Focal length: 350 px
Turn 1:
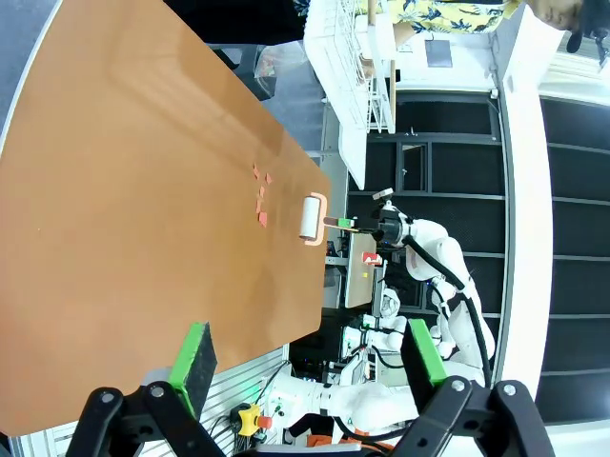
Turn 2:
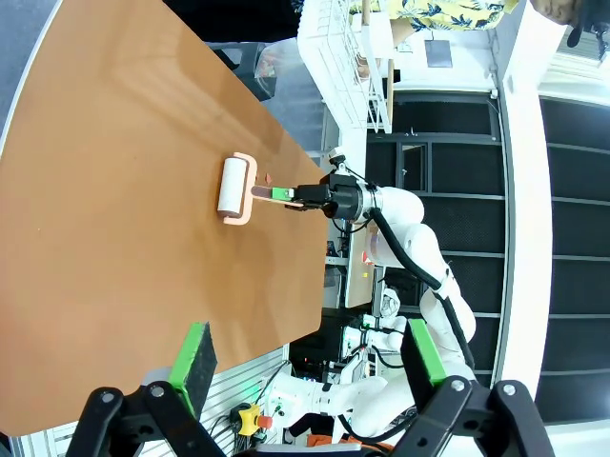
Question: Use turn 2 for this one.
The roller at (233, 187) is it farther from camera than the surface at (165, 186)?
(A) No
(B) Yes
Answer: (B) Yes

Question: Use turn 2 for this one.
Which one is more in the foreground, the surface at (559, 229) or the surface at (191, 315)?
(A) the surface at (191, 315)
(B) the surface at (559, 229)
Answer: (A) the surface at (191, 315)

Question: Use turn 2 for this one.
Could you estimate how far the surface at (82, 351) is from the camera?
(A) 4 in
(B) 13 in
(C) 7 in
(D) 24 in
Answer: (B) 13 in

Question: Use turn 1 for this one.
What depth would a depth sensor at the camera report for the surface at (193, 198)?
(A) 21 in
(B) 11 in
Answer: (A) 21 in

